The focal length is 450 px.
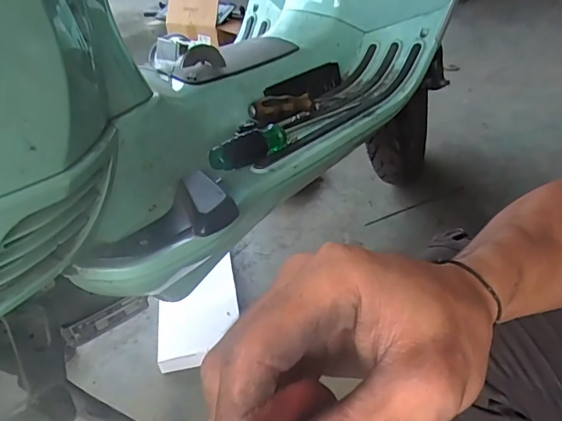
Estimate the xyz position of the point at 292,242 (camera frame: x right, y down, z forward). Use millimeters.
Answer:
(27, 75, 1021)

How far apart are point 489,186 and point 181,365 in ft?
2.813

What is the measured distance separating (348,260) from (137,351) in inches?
28.31

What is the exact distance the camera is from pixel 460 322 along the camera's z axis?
0.526ft

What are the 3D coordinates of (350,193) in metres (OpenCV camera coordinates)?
(0.181, -0.041, 1.172)

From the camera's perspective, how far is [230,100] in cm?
60.8

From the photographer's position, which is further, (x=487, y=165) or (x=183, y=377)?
(x=487, y=165)

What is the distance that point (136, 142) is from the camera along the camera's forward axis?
43.0cm

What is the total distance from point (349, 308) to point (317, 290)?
1.3 centimetres

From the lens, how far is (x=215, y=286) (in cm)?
83.2

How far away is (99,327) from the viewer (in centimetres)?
48.5

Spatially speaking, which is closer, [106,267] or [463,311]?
[463,311]

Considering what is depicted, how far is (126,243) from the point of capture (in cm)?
38.5

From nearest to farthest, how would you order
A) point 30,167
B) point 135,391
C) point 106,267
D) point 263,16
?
point 30,167, point 106,267, point 135,391, point 263,16

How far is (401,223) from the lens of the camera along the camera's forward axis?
105.6 centimetres

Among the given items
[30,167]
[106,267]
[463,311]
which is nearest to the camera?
[463,311]

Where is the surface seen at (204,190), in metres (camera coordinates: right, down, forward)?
(-0.071, -0.018, 0.434)

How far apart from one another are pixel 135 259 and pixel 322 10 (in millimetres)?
565

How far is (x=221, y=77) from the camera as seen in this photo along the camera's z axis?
1.972 feet

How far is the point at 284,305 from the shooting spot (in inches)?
5.68

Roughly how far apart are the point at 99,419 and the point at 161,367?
22.7cm

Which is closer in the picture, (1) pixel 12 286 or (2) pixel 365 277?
(2) pixel 365 277

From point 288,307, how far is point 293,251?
0.868 m
